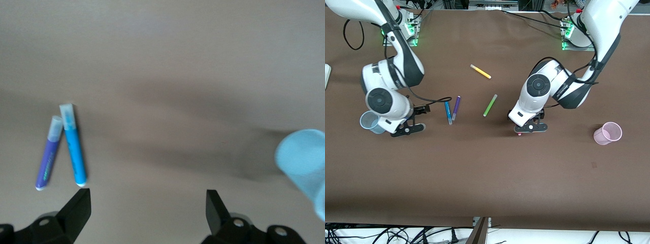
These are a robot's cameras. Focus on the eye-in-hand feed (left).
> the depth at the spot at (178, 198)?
0.328 metres from the camera.
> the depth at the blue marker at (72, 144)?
0.277 metres from the camera.
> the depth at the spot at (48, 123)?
0.275 metres from the camera.
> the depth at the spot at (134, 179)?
0.313 metres from the camera.
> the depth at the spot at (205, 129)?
0.282 metres from the camera.
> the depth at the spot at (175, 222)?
0.347 metres from the camera.
